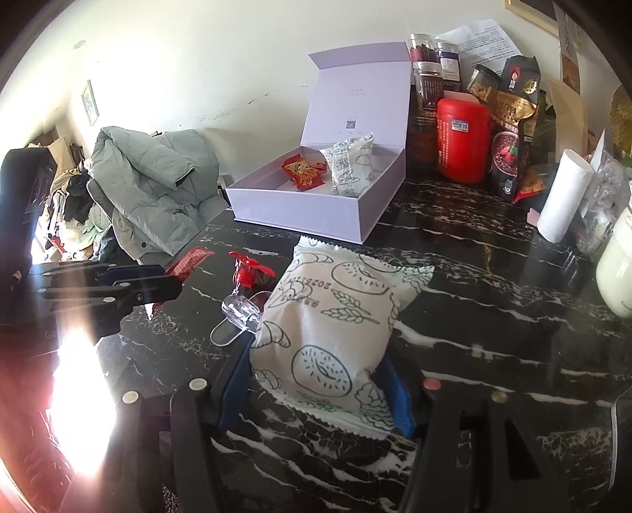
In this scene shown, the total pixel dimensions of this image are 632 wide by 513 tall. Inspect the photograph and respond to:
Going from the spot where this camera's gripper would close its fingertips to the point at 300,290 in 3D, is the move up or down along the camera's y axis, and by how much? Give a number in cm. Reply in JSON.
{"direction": "up", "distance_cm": 2.9}

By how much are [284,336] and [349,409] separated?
40 millimetres

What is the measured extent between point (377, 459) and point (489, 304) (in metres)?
0.170

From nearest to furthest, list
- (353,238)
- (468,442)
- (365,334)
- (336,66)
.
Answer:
(365,334), (468,442), (353,238), (336,66)

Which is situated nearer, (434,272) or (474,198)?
(434,272)

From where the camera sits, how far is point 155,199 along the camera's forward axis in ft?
2.275

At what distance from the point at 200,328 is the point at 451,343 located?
9.44 inches

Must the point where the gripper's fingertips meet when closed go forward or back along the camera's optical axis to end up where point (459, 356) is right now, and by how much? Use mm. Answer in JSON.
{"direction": "forward", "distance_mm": 32}

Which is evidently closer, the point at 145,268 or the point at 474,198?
the point at 145,268

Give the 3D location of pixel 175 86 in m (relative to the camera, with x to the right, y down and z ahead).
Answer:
(-0.599, -0.808, 0.685)

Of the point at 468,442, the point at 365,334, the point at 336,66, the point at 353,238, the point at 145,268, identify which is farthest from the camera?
the point at 336,66

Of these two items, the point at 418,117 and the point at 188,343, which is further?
the point at 418,117

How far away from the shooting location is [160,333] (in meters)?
0.233

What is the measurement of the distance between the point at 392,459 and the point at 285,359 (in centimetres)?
11.0

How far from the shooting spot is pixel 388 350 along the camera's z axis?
9.5 cm

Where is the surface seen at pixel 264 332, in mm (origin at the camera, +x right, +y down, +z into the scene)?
(-22, 26, 102)

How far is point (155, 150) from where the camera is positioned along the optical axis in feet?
2.125

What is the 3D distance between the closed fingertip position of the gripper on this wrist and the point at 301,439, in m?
0.081

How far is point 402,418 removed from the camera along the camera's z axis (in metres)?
0.068

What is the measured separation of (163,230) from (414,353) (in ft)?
2.513

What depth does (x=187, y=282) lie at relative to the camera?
29.0cm

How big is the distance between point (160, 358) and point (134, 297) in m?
0.121

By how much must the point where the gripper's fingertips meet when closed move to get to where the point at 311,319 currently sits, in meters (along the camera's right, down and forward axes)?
(-0.002, -0.018, -0.032)

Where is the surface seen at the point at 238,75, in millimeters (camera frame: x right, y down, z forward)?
(-255, -668, 590)

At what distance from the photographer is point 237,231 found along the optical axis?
1.175ft

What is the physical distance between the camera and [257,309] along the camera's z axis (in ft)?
0.689

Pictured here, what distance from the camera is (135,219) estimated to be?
1.992ft
